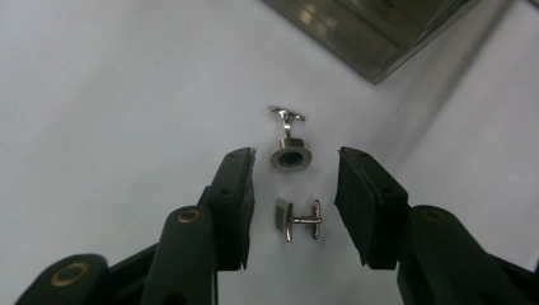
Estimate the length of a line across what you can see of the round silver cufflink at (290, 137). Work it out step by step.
Physical span ~ 2.8 cm
Edge pixels: (289, 111), (292, 172)
Span in pixels = sqrt((292 - 289)**2 + (172 - 111)**2) = 61 px
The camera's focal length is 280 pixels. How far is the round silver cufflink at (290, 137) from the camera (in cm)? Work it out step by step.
Depth = focal length * physical span / span in pixels = 280 * 2.8 / 61 = 12.9 cm
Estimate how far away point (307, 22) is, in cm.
12.0
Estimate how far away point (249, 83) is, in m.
0.129
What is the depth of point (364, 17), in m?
0.093
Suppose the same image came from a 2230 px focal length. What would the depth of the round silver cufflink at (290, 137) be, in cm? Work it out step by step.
Depth = focal length * physical span / span in pixels = 2230 * 2.8 / 61 = 102.4 cm
